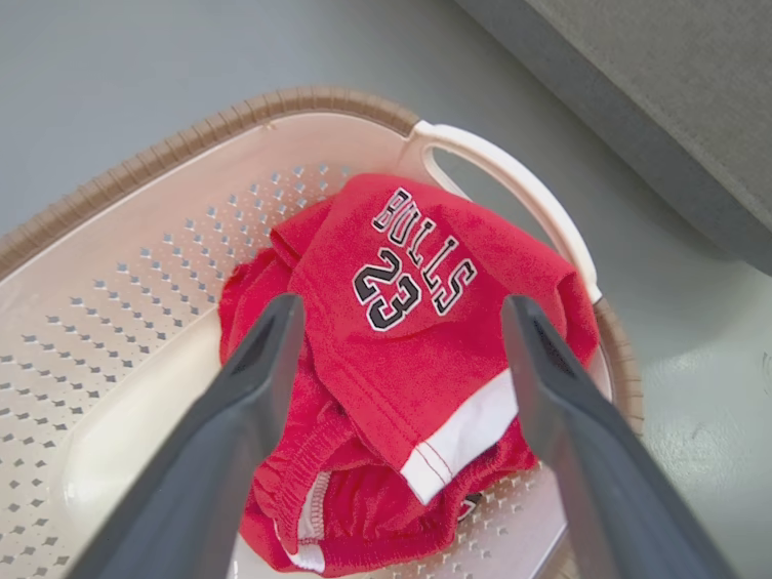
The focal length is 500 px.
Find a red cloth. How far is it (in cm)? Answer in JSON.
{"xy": [401, 261], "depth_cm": 21.8}
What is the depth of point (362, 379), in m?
0.224
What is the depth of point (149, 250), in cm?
23.2
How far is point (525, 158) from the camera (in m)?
0.399
